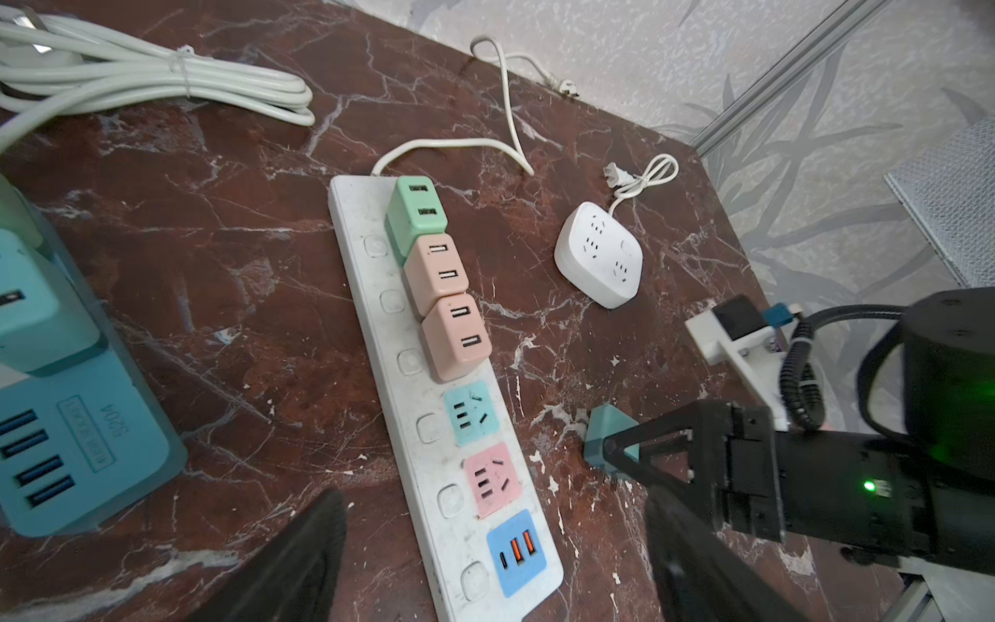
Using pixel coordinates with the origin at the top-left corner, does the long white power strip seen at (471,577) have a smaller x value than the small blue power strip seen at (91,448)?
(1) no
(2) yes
1
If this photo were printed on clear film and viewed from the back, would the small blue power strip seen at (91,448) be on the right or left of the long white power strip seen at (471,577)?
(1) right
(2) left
1
